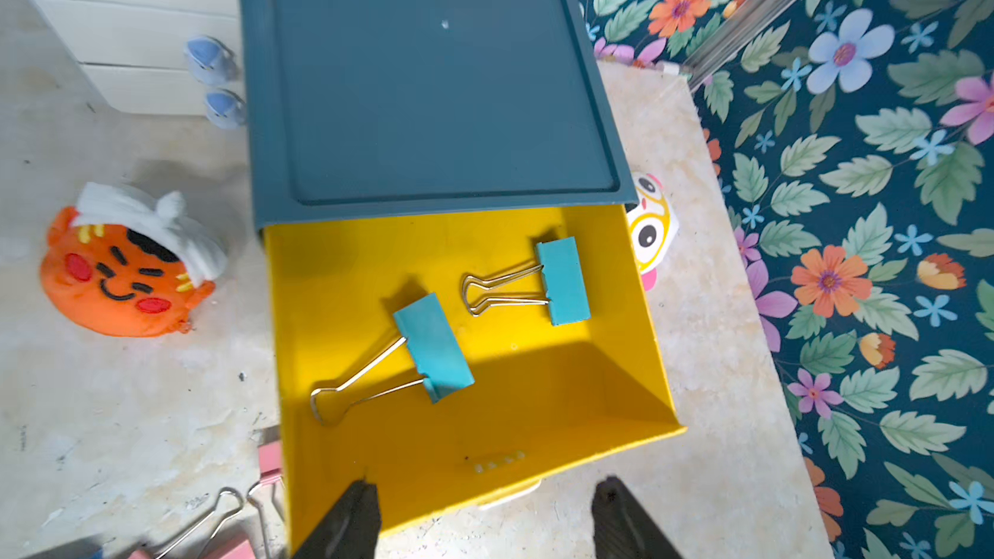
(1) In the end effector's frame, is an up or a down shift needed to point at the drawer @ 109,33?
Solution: You'd move up.
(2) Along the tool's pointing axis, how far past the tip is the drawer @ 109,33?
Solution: Around 25.7 centimetres to go.
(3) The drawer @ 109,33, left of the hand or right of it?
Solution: Left, as far as I can tell.
